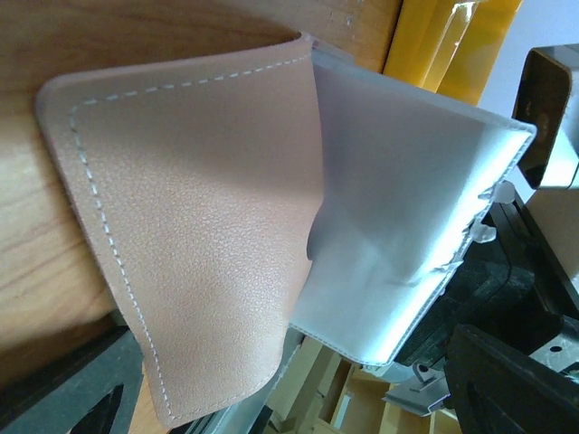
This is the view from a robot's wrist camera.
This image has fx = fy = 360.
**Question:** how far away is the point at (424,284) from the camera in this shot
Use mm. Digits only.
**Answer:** 110

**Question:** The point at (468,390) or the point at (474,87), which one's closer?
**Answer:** point at (468,390)

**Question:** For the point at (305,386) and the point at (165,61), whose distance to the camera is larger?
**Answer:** point at (305,386)

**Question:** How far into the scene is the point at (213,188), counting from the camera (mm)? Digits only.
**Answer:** 78

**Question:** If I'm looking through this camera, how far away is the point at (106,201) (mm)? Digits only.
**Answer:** 63

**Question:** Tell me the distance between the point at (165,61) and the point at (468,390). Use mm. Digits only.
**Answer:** 100

